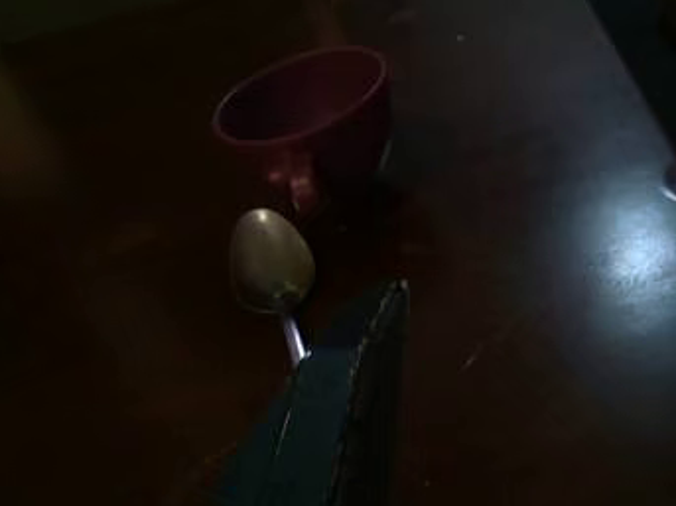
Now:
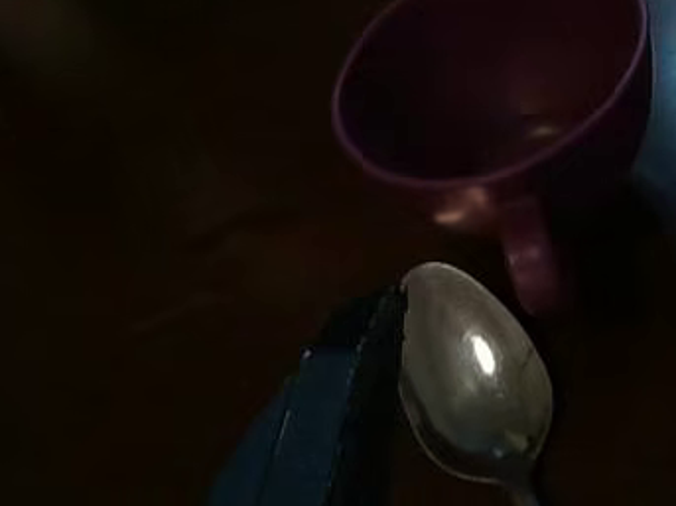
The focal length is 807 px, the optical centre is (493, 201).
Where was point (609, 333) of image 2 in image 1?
[355, 250]
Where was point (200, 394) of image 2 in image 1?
[108, 292]
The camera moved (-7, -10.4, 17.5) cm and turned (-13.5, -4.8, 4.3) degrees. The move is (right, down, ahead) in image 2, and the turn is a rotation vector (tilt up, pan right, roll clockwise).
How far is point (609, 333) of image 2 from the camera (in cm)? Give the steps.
Same point in image 1: (355, 250)
Lens distortion: small
Without the rotation = (355, 250) rotated by (13.5, 4.8, -4.3) degrees = (420, 67)
Disparity in y = 67 - 333 = -266 px
Pixels from centre = 67 - 201 = -134 px
Depth = (focal length * move down - pixels from centre * move ahead) / disparity = (807 * (-10.4) - (-134) * 17.5) / (-266) = (-8392.8 - (-2345)) / (-266) = -6047.8 / (-266) = 22.7 cm
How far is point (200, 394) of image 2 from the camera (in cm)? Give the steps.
Same point in image 1: (108, 292)
Lens distortion: small
Without the rotation = (108, 292) rotated by (13.5, 4.8, -4.3) degrees = (190, 126)
Disparity in y = 126 - 394 = -268 px
Pixels from centre = 126 - 201 = -75 px
Depth = (focal length * move down - pixels from centre * move ahead) / disparity = (807 * (-10.4) - (-75) * 17.5) / (-268) = (-8392.8 - (-1312.5)) / (-268) = -7080.3 / (-268) = 26.4 cm
